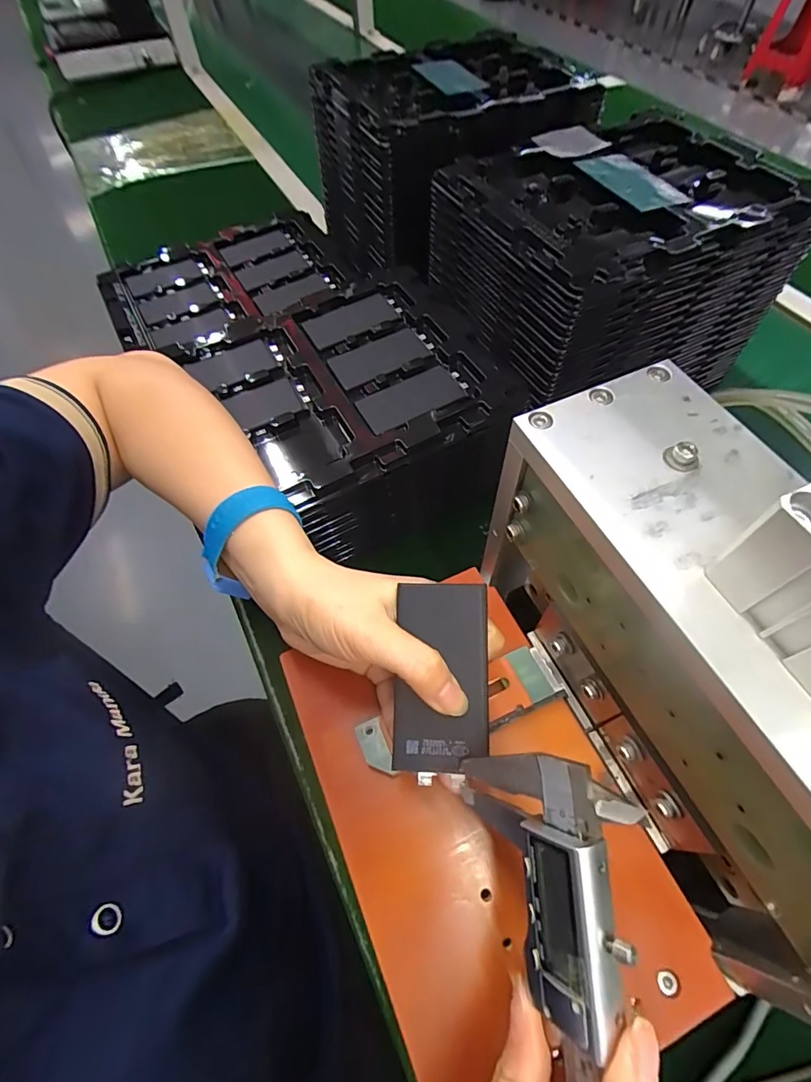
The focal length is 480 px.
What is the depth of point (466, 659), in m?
0.22
